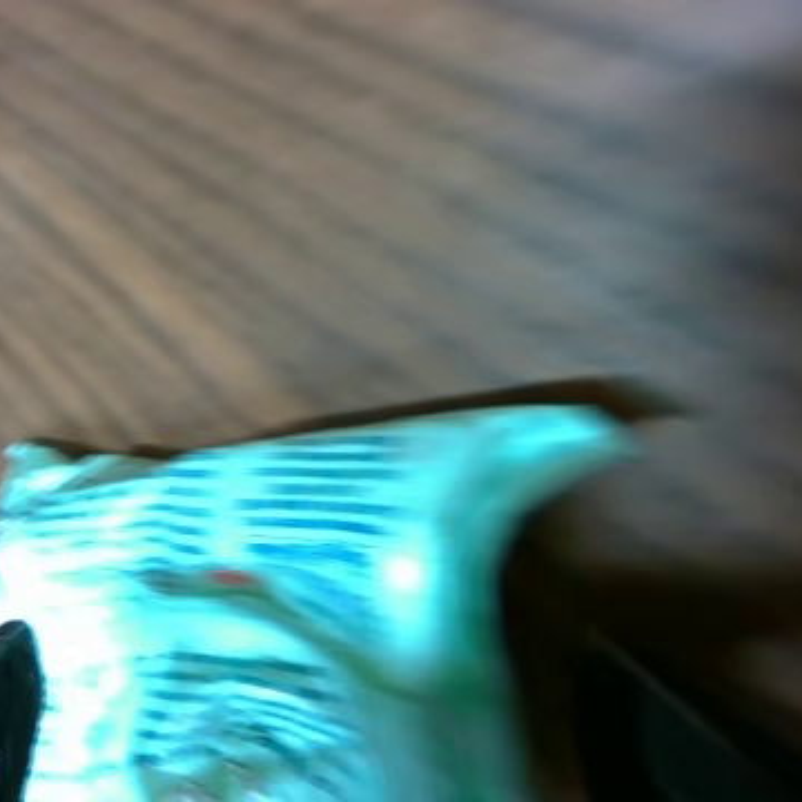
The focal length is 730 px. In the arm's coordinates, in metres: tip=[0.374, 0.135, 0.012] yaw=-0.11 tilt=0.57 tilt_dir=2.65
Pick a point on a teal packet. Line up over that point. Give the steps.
Teal packet: pixel (250, 580)
Spot straight below the gripper: (311, 656)
Offset right in the picture ≈ -0.011 m
Offset up in the picture ≈ 0.008 m
Picture right, in the arm's axes = (cos(yaw), sin(yaw)) = (cos(-0.11), sin(-0.11)) = (0.994, -0.110)
Picture up, in the arm's axes = (-sin(yaw), cos(yaw)) = (0.110, 0.994)
Move = offset right × picture right + offset up × picture up = -0.011 × (0.994, -0.110) + 0.008 × (0.110, 0.994) = (-0.010, 0.009) m
Goal = tip + move = (0.374, 0.135) + (-0.010, 0.009) = (0.364, 0.144) m
Distance to move = √((-0.010)² + 0.009²) = 0.013 m
Already lined up (within 0.02 m)? 0.013 < 0.02, so yes
